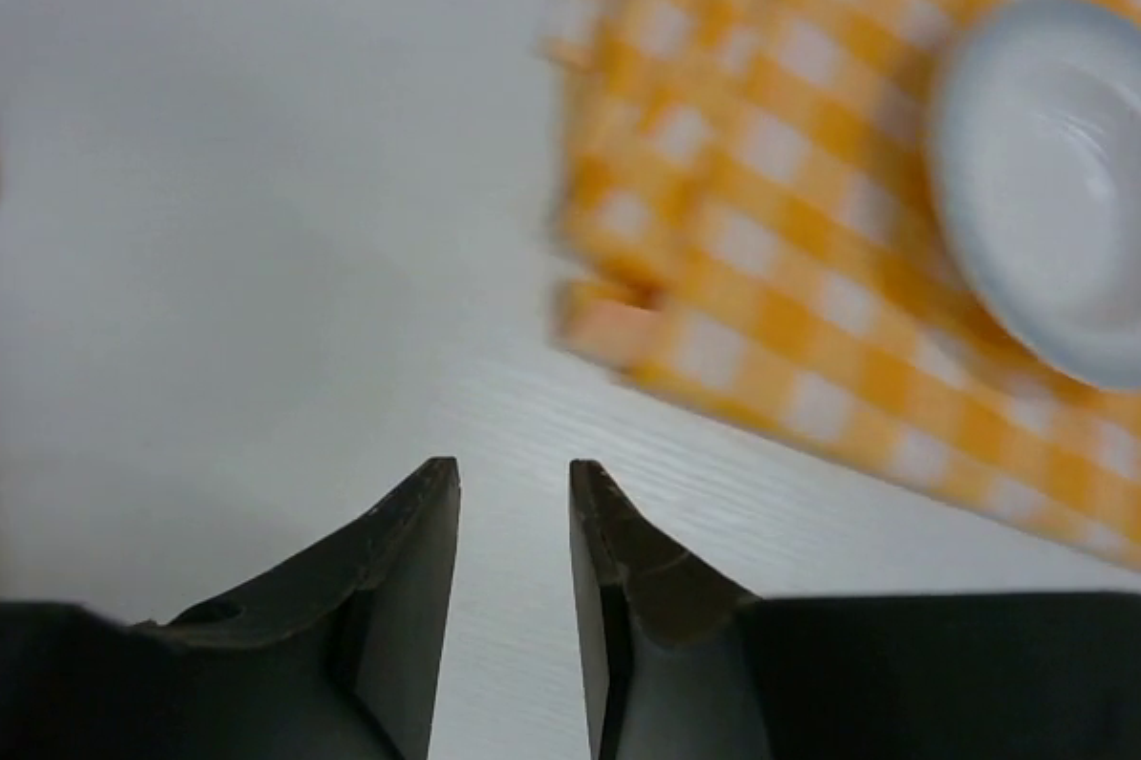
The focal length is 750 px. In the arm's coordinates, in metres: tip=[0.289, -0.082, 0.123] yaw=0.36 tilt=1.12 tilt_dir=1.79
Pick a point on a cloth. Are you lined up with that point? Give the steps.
Cloth: pixel (746, 62)
Where the gripper would land if lowered straight down: (441, 505)
Error right in the image: about 0.122 m
Error up in the image: about 0.187 m
Image right, in the arm's axes = (cos(yaw), sin(yaw)) = (cos(0.36), sin(0.36)) = (0.936, 0.352)
Image up, in the arm's axes = (-sin(yaw), cos(yaw)) = (-0.352, 0.936)
Move = error right * image right + error up * image up = 0.122 * (0.936, 0.352) + 0.187 * (-0.352, 0.936) = (0.048, 0.218) m
Goal = tip + move = (0.289, -0.082) + (0.048, 0.218) = (0.337, 0.136) m
Length of the move = sqrt(0.048^2 + 0.218^2) = 0.223 m
Lined up (within 0.02 m)? 0.223 >= 0.02, so no
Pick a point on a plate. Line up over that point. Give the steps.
Plate: pixel (1042, 119)
Where the gripper would land if lowered straight down: (441, 505)
Error right in the image: about 0.275 m
Error up in the image: about 0.184 m
Image right, in the arm's axes = (cos(yaw), sin(yaw)) = (cos(0.36), sin(0.36)) = (0.936, 0.352)
Image up, in the arm's axes = (-sin(yaw), cos(yaw)) = (-0.352, 0.936)
Move = error right * image right + error up * image up = 0.275 * (0.936, 0.352) + 0.184 * (-0.352, 0.936) = (0.193, 0.269) m
Goal = tip + move = (0.289, -0.082) + (0.193, 0.269) = (0.482, 0.187) m
Length of the move = sqrt(0.193^2 + 0.269^2) = 0.331 m
Lined up before the move (within 0.02 m)? 0.331 >= 0.02, so no
